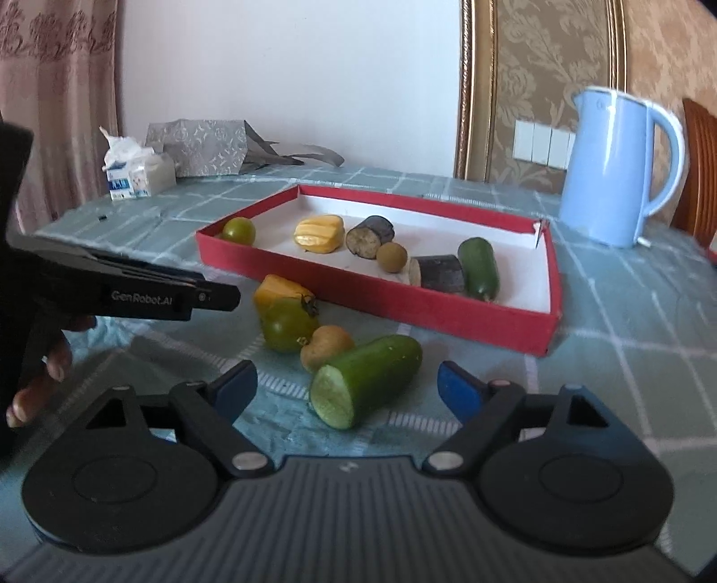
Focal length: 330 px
(1) Quick one: the red box seen at (359, 287) or the light blue kettle seen at (614, 171), which is farther out from the camera?
Solution: light blue kettle
(2) Assess if the grey bag seen at (202, 146) is at a larger distance from the camera than the green tomato seen at (240, 231). (yes/no)
Solution: Yes
(3) What's the camera's distance to the tissue pack seen at (135, 177), in centimeters? Roughly is fine.
Solution: 54
(4) Tell me which of pixel (320, 227) and the cucumber seen at (480, 267) is more distant from the lens.
Solution: pixel (320, 227)
(5) Along the viewing direction, how far away is the small potato seen at (325, 345), in centimeters? Roughly is fine.
Solution: 18
(6) From the viewpoint of this shot, is the brown round fruit seen at (391, 257) under 12 centimetres away? (yes/no)
Solution: No
(7) Let me know the depth of pixel (553, 257). In centimeters, please. Roughly is fine.
Solution: 25
